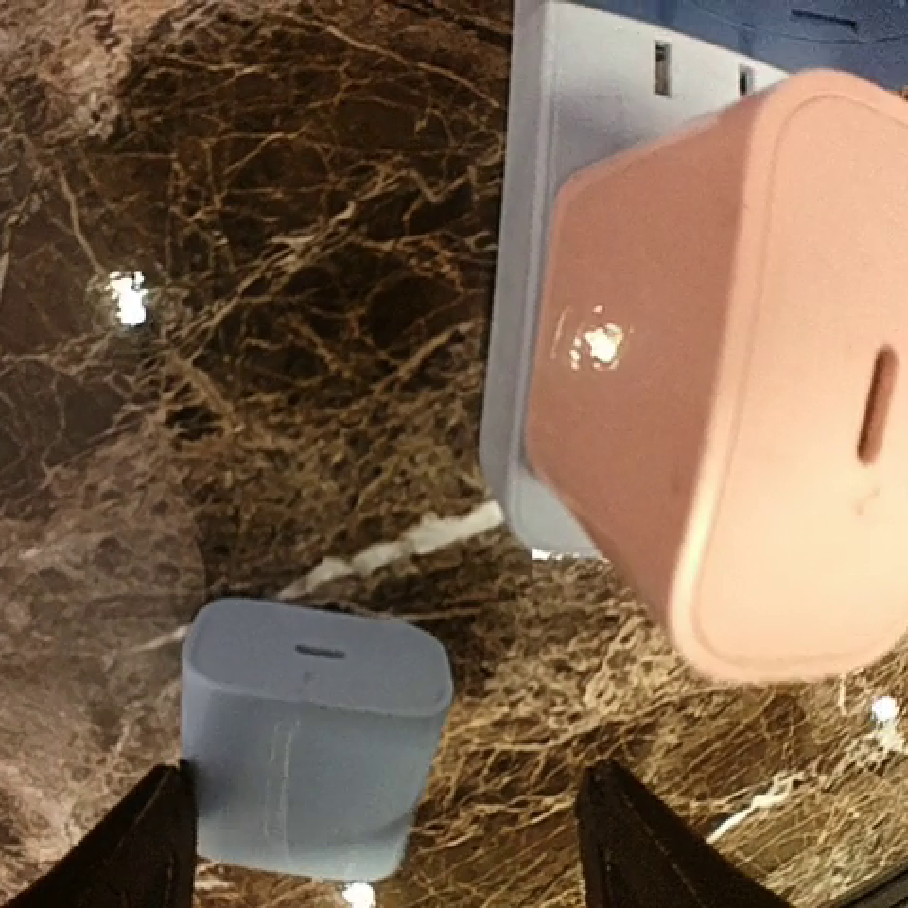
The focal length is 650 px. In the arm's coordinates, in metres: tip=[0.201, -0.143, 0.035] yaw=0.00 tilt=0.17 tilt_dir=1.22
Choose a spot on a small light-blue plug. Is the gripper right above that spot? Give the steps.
Small light-blue plug: at (316, 738)
Where the gripper would land: (394, 797)
Offset right in the picture ≈ -0.011 m
Offset up in the picture ≈ 0.013 m
Picture right, in the arm's axes = (cos(yaw), sin(yaw)) = (cos(0.00), sin(0.00)) = (1.000, 0.000)
Picture up, in the arm's axes = (-sin(yaw), cos(yaw)) = (0.000, 1.000)
Move = offset right × picture right + offset up × picture up = -0.011 × (1.000, 0.000) + 0.013 × (0.000, 1.000) = (-0.011, 0.013) m
Goal = tip + move = (0.201, -0.143) + (-0.011, 0.013) = (0.190, -0.130) m
Distance to move = √((-0.011)² + 0.013²) = 0.017 m
Lined up (within 0.02 m)? 0.017 < 0.02, so yes
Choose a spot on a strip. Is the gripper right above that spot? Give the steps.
Strip: at (517, 341)
Where the gripper would land: (394, 797)
Offset right in the picture ≈ 0.017 m
Offset up in the picture ≈ 0.069 m
Picture right, in the arm's axes = (cos(yaw), sin(yaw)) = (cos(0.00), sin(0.00)) = (1.000, 0.000)
Picture up, in the arm's axes = (-sin(yaw), cos(yaw)) = (0.000, 1.000)
Move = offset right × picture right + offset up × picture up = 0.017 × (1.000, 0.000) + 0.069 × (0.000, 1.000) = (0.017, 0.069) m
Goal = tip + move = (0.201, -0.143) + (0.017, 0.069) = (0.218, -0.074) m
Distance to move = √(0.017² + 0.069²) = 0.071 m
Lined up (within 0.02 m)? 0.071 ≥ 0.02, so no
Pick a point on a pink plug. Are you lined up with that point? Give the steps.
Pink plug: at (774, 379)
Where the gripper would land: (394, 797)
Offset right in the picture ≈ 0.021 m
Offset up in the picture ≈ 0.071 m
Picture right, in the arm's axes = (cos(yaw), sin(yaw)) = (cos(0.00), sin(0.00)) = (1.000, 0.000)
Picture up, in the arm's axes = (-sin(yaw), cos(yaw)) = (0.000, 1.000)
Move = offset right × picture right + offset up × picture up = 0.021 × (1.000, 0.000) + 0.071 × (0.000, 1.000) = (0.021, 0.071) m
Goal = tip + move = (0.201, -0.143) + (0.021, 0.071) = (0.222, -0.072) m
Distance to move = √(0.021² + 0.071²) = 0.074 m
Lined up (within 0.02 m)? 0.074 ≥ 0.02, so no
